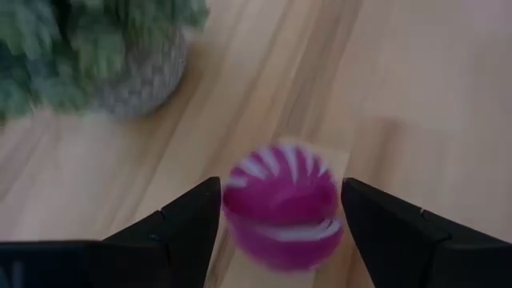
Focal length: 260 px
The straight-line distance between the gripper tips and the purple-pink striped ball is 1.0 cm.
